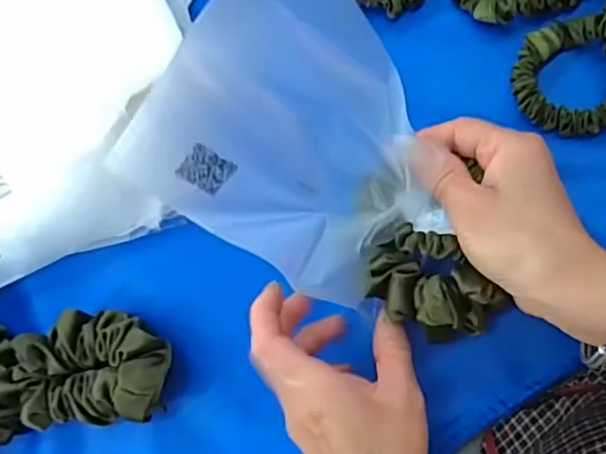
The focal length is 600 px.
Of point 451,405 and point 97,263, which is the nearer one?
point 451,405

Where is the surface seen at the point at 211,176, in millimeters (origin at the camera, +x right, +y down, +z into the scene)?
(-38, -20, 298)

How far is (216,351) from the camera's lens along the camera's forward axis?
0.392m

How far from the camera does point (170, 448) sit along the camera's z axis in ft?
1.306

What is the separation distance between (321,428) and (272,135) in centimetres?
14.2

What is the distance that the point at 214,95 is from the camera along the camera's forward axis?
0.283m

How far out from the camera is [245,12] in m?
0.279

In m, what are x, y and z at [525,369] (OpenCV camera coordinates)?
(0.131, 0.084, 0.326)

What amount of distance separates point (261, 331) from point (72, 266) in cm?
18.0

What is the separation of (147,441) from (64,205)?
0.516 ft

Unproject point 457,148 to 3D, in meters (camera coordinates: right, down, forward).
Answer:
(0.080, -0.039, 0.307)

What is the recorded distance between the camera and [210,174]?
297mm

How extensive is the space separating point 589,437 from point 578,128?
209 millimetres

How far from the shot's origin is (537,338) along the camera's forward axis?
0.325 metres

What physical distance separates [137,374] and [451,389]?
18.9cm

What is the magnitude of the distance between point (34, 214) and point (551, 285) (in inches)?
12.62

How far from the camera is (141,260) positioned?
42.2cm

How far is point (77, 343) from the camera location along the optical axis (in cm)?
40.3

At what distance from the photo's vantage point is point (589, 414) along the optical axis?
0.395m
